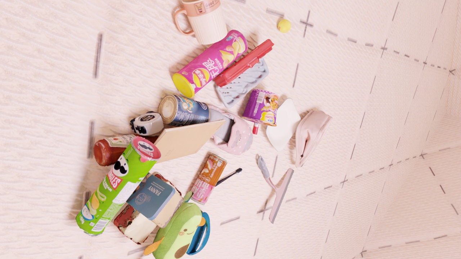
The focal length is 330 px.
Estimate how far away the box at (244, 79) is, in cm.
93.5
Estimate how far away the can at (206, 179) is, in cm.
97.7
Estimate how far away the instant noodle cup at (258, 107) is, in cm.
102.0
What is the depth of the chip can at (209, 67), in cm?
84.0
